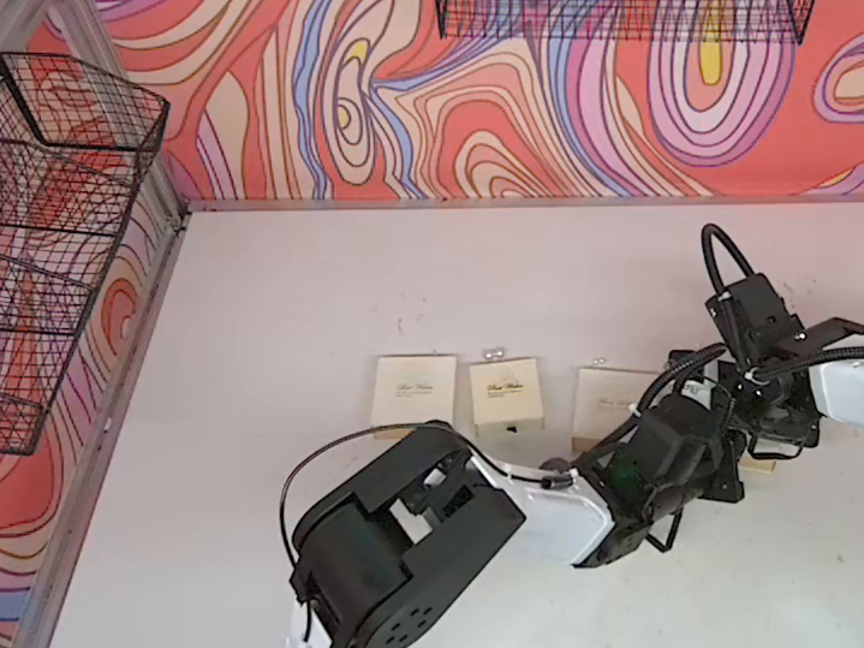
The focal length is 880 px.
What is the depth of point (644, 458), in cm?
75.3
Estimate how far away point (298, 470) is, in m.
0.54
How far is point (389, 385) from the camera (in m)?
0.99
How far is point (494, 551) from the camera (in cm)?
55.2
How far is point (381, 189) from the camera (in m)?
1.24
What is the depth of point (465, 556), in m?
0.53
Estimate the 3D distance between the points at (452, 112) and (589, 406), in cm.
43.3
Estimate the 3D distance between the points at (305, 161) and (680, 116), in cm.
51.2
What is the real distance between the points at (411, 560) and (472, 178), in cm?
77.4
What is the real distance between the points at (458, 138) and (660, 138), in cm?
27.2
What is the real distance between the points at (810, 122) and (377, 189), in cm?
59.8
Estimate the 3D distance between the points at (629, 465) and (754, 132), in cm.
59.4
